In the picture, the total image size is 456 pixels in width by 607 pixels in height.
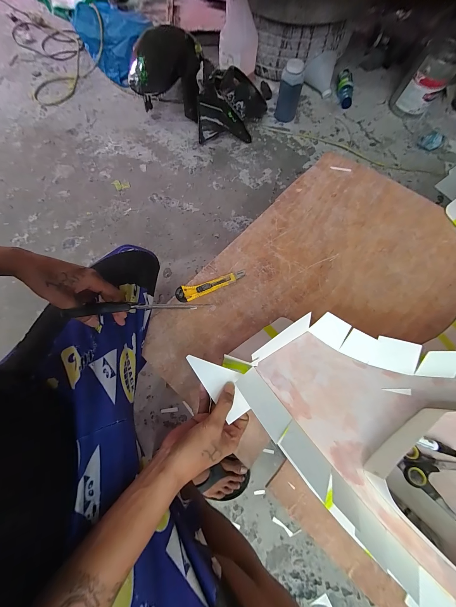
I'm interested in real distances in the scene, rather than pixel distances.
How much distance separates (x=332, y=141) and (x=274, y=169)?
33.0 centimetres

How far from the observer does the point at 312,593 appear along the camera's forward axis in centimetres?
57.0

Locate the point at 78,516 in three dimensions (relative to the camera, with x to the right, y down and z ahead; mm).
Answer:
(-188, 269, 294)

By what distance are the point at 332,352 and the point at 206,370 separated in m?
0.20

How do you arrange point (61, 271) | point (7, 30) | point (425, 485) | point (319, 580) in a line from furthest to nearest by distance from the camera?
point (7, 30)
point (319, 580)
point (425, 485)
point (61, 271)

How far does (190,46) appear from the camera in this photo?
0.87m

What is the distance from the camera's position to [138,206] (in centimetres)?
90.3

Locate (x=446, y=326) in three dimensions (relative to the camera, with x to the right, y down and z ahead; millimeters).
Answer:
(504, 54, 536)

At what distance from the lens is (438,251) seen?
59.8 centimetres

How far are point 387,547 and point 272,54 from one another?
5.304 ft

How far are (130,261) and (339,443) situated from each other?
1.635 ft

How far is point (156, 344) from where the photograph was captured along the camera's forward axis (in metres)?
0.50

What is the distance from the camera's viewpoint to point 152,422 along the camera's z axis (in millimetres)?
670

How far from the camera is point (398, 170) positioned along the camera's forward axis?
100.0 centimetres

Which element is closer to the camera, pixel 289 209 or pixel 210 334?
pixel 210 334

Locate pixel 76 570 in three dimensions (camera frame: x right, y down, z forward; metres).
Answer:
(-0.154, 0.270, 0.236)

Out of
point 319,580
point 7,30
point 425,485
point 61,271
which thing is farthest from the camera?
point 7,30

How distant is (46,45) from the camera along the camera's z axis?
1.22 metres

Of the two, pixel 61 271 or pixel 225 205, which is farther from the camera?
pixel 225 205

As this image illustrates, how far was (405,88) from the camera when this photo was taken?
1.01 metres

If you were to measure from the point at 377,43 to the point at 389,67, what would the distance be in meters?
0.14

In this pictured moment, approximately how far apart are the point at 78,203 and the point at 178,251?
0.46 metres

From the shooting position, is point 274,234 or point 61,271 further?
point 274,234
